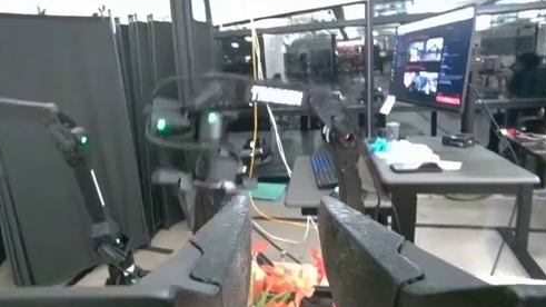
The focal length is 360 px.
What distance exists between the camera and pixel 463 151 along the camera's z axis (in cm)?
145.8

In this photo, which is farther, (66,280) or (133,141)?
(133,141)

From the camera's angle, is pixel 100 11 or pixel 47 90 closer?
pixel 47 90

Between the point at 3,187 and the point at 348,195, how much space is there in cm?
232.5

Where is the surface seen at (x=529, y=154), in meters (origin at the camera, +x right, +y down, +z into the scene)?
(1.585, 0.003, 2.280)

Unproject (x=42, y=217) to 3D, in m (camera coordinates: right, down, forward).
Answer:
(-1.546, 0.430, 2.337)

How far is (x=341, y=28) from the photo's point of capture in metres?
4.02

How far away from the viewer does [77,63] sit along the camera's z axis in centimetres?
252.2

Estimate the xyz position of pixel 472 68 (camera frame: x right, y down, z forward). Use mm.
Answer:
(598, -257, 1102)

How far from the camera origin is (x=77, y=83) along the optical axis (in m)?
2.52

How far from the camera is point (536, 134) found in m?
2.48

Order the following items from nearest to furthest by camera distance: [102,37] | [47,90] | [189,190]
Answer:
[189,190] → [47,90] → [102,37]

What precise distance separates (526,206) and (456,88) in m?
1.83

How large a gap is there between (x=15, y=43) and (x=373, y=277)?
2775 mm

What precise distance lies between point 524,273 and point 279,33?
3248 millimetres

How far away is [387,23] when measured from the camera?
3.83 metres

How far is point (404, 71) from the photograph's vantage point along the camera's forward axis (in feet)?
5.10

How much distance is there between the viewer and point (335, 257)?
0.09 metres

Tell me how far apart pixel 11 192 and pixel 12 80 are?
706 mm

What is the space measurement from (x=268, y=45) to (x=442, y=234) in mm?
2758

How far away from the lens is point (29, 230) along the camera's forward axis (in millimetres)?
2271

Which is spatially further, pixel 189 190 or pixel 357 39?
pixel 357 39

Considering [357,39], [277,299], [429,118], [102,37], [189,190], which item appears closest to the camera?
[277,299]
